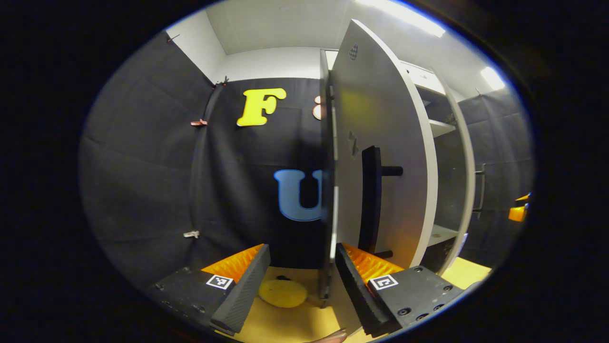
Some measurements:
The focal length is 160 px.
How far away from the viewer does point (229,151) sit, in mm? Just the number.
740

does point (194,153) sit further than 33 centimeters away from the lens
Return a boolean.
true

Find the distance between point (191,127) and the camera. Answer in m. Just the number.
0.62

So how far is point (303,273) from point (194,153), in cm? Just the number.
92

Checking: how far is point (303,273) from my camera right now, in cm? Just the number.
64

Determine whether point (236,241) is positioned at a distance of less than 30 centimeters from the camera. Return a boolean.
false

